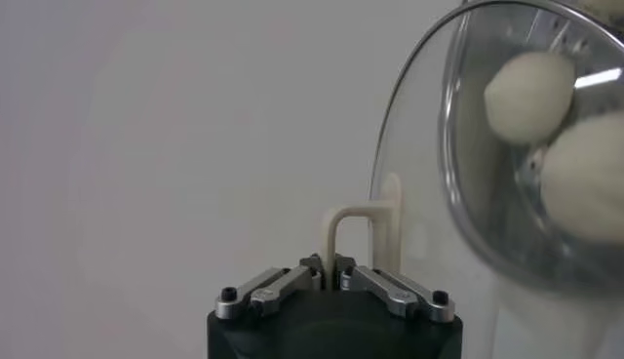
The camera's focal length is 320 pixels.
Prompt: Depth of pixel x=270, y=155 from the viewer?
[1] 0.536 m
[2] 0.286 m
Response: 1

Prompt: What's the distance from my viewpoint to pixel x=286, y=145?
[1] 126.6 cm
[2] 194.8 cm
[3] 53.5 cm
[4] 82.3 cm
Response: 3

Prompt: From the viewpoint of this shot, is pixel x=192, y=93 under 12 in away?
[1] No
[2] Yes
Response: 1

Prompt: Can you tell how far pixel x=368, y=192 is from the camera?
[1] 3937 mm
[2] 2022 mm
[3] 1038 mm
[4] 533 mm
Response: 4

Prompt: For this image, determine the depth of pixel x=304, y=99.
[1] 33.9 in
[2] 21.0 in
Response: 2

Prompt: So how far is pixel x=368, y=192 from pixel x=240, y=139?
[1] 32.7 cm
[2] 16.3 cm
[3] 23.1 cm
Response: 3

